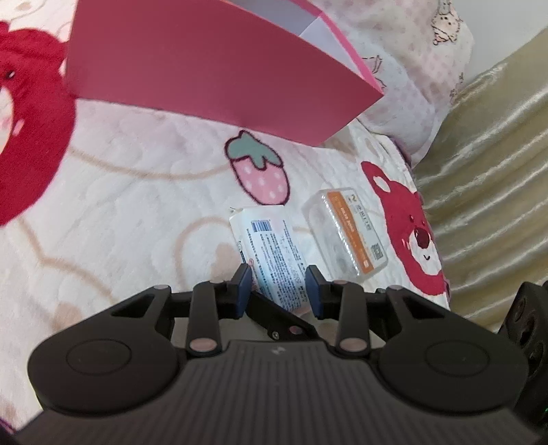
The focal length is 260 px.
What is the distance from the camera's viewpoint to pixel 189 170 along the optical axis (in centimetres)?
18.0

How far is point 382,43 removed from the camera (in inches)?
13.92

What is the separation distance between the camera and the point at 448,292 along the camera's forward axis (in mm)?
367

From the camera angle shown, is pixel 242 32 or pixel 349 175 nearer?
pixel 242 32

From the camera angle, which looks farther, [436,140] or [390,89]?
[436,140]

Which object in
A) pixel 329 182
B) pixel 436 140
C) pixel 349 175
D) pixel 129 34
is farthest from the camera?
pixel 436 140

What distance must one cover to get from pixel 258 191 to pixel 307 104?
9.6cm

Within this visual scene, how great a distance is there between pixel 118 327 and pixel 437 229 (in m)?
0.78

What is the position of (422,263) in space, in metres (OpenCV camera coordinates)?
(0.223, 0.080, 0.341)

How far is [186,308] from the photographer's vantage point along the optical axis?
0.09m

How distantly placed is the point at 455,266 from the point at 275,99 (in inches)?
26.04

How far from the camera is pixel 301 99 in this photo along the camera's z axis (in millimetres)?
218

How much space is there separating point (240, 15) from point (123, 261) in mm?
164

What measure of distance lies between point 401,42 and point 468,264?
57.3cm

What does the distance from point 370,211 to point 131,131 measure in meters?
0.27

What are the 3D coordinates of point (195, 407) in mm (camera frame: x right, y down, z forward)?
(-17, 40, 39)

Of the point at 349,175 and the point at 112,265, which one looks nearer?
the point at 112,265

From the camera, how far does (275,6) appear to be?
0.28m

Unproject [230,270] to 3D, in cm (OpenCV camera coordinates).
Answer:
(-3.0, 3.9, 16.3)

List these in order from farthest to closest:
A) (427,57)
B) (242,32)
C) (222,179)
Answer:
(427,57) → (222,179) → (242,32)

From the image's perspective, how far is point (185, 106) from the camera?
0.19 metres

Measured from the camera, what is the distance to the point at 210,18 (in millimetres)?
123

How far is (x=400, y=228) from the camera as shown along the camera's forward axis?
0.34 m
